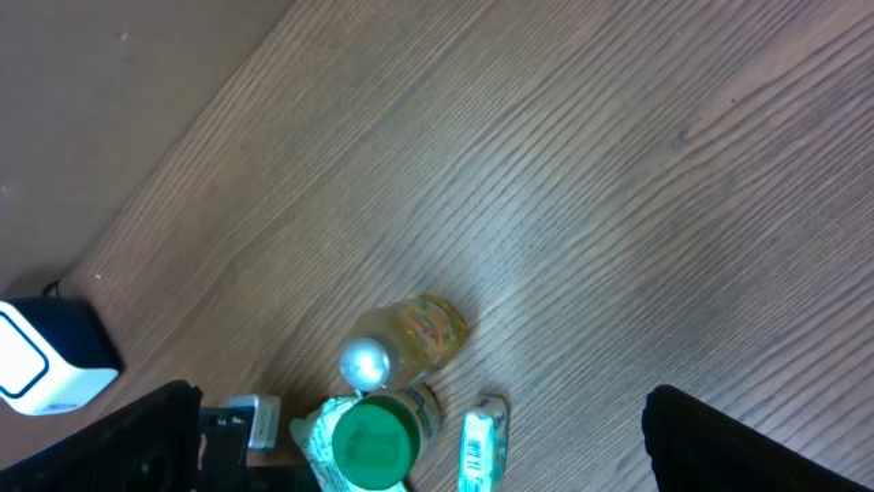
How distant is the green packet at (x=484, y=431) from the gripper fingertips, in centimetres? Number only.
27.6

